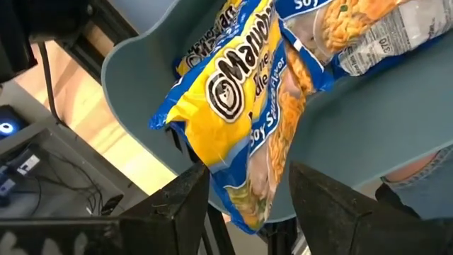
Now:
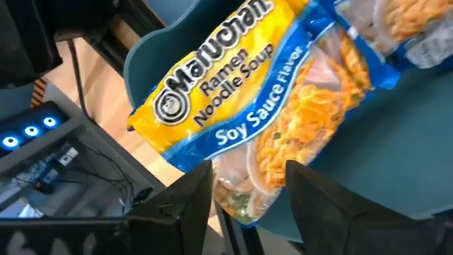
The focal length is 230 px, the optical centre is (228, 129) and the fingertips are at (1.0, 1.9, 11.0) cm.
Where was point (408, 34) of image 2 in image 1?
[338, 48]
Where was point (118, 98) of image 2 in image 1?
[90, 100]
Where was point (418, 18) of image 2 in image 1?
[344, 36]
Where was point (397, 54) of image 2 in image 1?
[334, 63]
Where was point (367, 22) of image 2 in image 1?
[309, 36]
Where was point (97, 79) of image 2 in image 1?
[68, 82]
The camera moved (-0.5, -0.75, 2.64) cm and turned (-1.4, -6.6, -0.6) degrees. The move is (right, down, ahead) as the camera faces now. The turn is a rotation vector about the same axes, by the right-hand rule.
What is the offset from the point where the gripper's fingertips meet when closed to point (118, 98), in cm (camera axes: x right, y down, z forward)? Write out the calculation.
Match in image 1: (90, 100)
Lens distortion: small
With the camera's turn undone = (90, 100) rotated by (1.4, 6.6, 0.6) degrees = (124, 95)
Shift in x = 124 - 118 = 6 px, too small to triangulate
Depth by eye ≈ 29.9 cm
Right of the camera = (x - centre x) * depth / focal length = (118 - 228) * 29.9 / 230 = -14.3 cm
Down from the camera = (y - centre y) * depth / focal length = (98 - 129) * 29.9 / 230 = -4.0 cm
From the fingertips = (right, down, depth) - fingertips = (-14.3, -4.0, 29.9) - (1.0, 1.9, 11.0) = (-15.3, -5.9, 18.9) cm
Would closing now pinch that exact spot? no
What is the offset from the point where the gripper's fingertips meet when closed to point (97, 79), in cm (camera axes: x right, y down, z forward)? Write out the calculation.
Match in image 1: (68, 82)
Lens distortion: small
With the camera's turn undone = (68, 82) rotated by (1.4, 6.6, 0.6) degrees = (104, 78)
Shift in x = 104 - 97 = 7 px, too small to triangulate
Depth by eye ≈ 29.3 cm
Right of the camera ≈ -16.9 cm
Down from the camera ≈ -6.4 cm
From the fingertips = (right, down, depth) - fingertips = (-16.9, -6.4, 29.3) - (1.0, 1.9, 11.0) = (-17.9, -8.3, 18.3) cm
Would closing now pinch that exact spot? no
